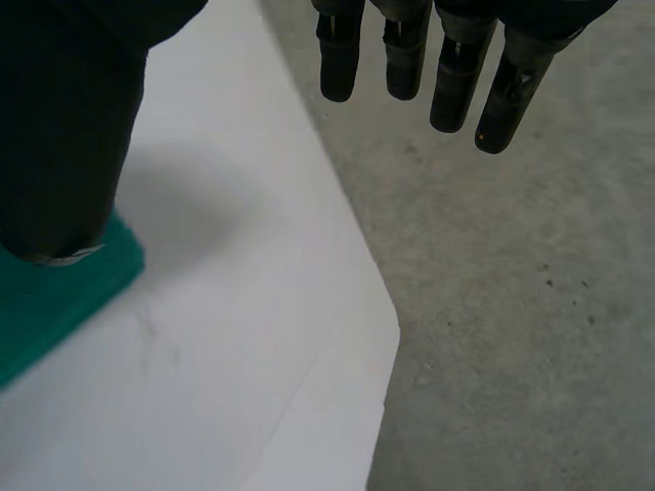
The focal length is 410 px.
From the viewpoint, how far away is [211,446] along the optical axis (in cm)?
22.5

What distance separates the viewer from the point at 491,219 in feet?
1.696

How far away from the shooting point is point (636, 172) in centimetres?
45.0

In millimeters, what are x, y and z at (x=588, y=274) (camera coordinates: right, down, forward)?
(334, 41, 503)

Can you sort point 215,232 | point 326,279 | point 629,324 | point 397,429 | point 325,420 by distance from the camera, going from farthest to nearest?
point 397,429, point 629,324, point 326,279, point 325,420, point 215,232

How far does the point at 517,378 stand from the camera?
1.914 ft

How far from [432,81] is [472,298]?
0.293 meters

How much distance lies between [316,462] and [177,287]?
6.87 inches

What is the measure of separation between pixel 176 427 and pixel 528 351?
0.512m

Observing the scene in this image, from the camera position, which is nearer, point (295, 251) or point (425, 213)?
point (295, 251)

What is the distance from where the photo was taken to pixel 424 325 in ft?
1.969

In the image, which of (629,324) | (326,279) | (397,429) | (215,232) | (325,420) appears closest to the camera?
(215,232)

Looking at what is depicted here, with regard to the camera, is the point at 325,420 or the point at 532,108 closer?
the point at 325,420

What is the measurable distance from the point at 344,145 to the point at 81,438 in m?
0.450

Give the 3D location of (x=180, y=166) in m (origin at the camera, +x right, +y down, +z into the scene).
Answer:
(-0.098, -0.052, 0.275)

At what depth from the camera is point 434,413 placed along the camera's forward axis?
64.9 centimetres

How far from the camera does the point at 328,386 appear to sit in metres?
0.355

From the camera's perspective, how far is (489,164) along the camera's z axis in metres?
0.495

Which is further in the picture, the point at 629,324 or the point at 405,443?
the point at 405,443

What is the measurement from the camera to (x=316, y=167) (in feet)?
1.657

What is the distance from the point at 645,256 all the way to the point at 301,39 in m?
0.497

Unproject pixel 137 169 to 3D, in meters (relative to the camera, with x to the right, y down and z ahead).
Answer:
(-0.112, -0.044, 0.241)

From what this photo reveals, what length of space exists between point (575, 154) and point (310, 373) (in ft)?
1.281
